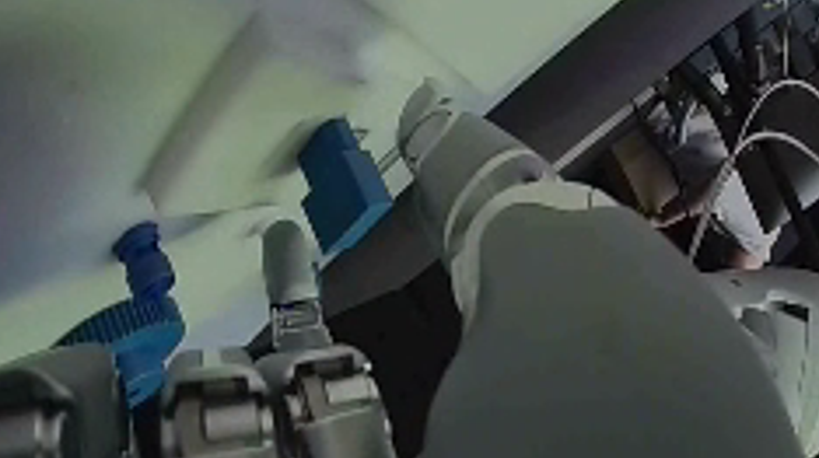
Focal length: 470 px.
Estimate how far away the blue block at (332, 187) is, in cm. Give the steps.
Actual span ≈ 2.2 cm
Opposite edges: (305, 201), (377, 165)
Span in the image = √((377 - 305)² + (201 - 165)²) = 80 px
Depth = focal length · actual span / span in the image = 470 · 2.2 / 80 = 12.9 cm
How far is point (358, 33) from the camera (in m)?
0.108
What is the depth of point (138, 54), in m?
0.072
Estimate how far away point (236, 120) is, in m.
0.100
